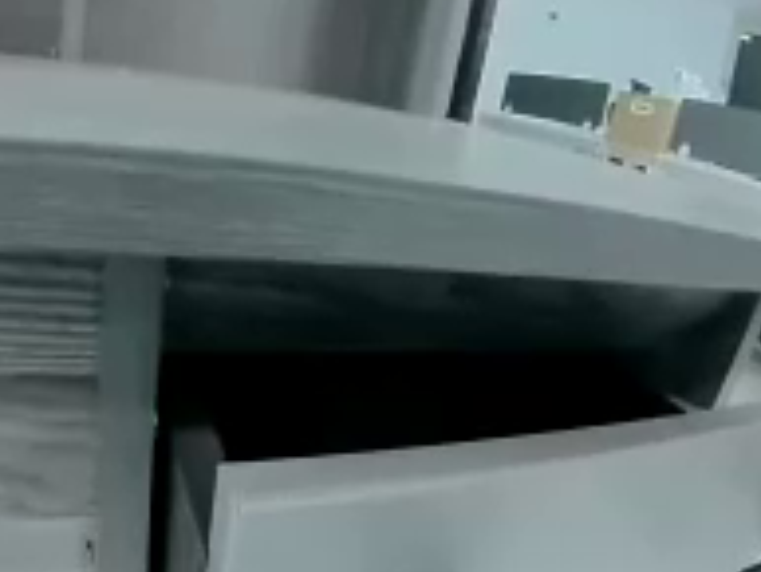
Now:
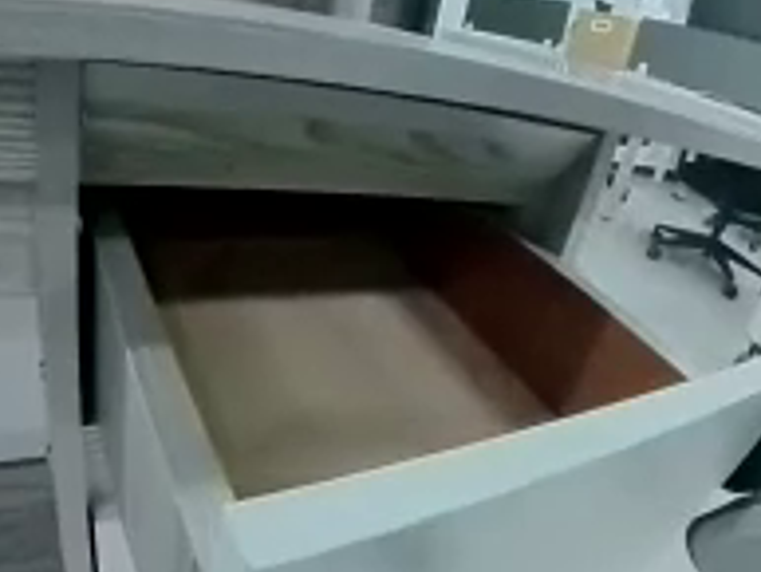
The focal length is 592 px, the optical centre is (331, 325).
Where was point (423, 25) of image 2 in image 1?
[462, 111]
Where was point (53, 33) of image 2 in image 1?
[140, 211]
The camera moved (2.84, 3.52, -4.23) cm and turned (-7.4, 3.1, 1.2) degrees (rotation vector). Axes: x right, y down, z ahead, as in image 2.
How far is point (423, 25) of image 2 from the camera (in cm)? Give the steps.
In image 1: (462, 111)
Lens distortion: too large to triangulate
Depth ≈ 342.5 cm
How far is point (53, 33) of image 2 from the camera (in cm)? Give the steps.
In image 1: (140, 211)
Lens distortion: too large to triangulate
Depth ≈ 9.7 cm
